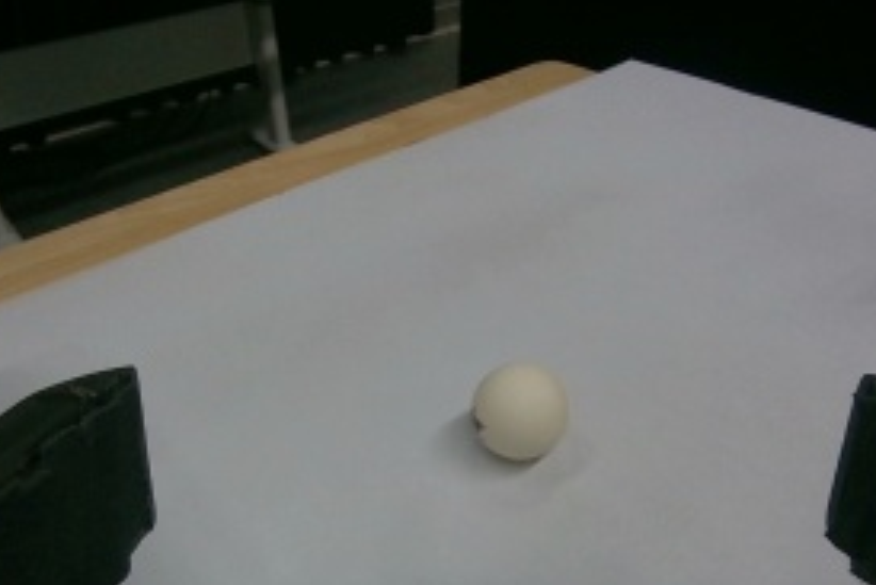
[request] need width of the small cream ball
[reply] around 0.038 metres
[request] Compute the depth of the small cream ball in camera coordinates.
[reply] around 0.272 metres
